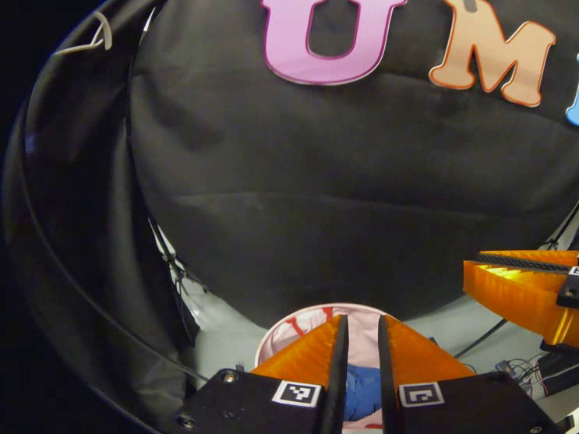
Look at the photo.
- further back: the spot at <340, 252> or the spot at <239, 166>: the spot at <340, 252>
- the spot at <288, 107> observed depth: 18.8 in
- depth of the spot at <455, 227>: 21.4 in
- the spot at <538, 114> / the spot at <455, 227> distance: 16.5 in
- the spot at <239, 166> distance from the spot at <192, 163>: 5.0 in
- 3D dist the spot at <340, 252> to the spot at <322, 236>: 3.1 in
